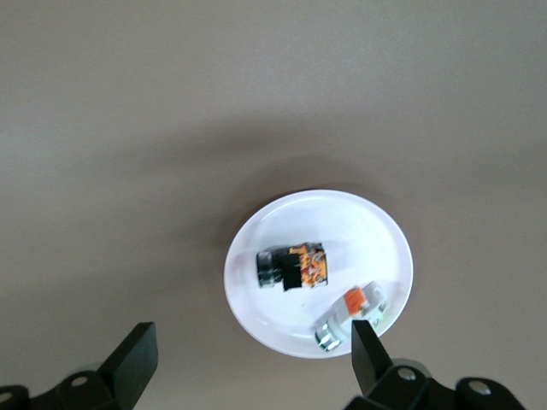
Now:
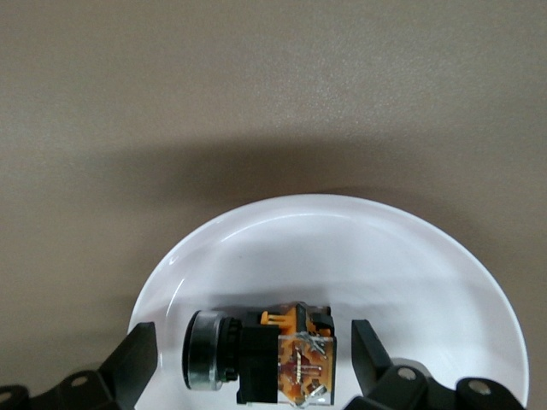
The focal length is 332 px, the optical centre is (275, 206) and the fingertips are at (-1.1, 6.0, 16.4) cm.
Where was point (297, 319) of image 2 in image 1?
[306, 248]
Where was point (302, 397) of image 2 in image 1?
[313, 283]
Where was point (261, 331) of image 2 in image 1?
[291, 256]
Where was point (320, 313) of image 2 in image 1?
[317, 245]
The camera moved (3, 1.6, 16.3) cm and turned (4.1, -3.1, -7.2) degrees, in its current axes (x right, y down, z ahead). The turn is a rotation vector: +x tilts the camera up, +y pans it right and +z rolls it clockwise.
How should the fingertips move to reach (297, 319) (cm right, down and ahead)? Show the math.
Same point in image 1: (306, 248)
Lens distortion: small
With the camera's turn undone = (306, 248) rotated by (-4.1, 3.1, 7.2) degrees = (318, 277)
Shift in y = 277 - 319 = -42 px
Pixels from centre = 277 - 206 = 71 px
Depth = (focal length * move down - pixels from centre * move ahead) / shift = (332 * 1.6 - 71 * 16.3) / (-42) = (531.2 - 1157.3) / (-42) = -626.1 / (-42) = 14.9 cm
Right of the camera = (x - centre x) * depth / focal length = (297 - 275) * 14.9 / 332 = 1.0 cm
Down from the camera = (y - centre y) * depth / focal length = (319 - 206) * 14.9 / 332 = 5.1 cm
Offset = (right, down, depth) - fingertips = (1.0, 5.1, 14.9) - (-1.1, 6.0, 16.4) = (2.1, -0.9, -1.5) cm
Between the fingers? maybe
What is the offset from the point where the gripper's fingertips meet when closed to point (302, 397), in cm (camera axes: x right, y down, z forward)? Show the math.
Same point in image 1: (313, 283)
Lens distortion: small
With the camera's turn undone = (313, 283) rotated by (-4.1, 3.1, 7.2) degrees = (320, 315)
Shift in y = 315 - 397 = -82 px
Pixels from centre = 315 - 206 = 109 px
Depth = (focal length * move down - pixels from centre * move ahead) / shift = (332 * 1.6 - 109 * 16.3) / (-82) = (531.2 - 1776.7) / (-82) = -1245.5 / (-82) = 15.2 cm
Right of the camera: about 1.2 cm
Down from the camera: about 8.9 cm
Offset = (right, down, depth) - fingertips = (1.2, 8.9, 15.2) - (-1.1, 6.0, 16.4) = (2.3, 2.9, -1.2) cm
Between the fingers? no
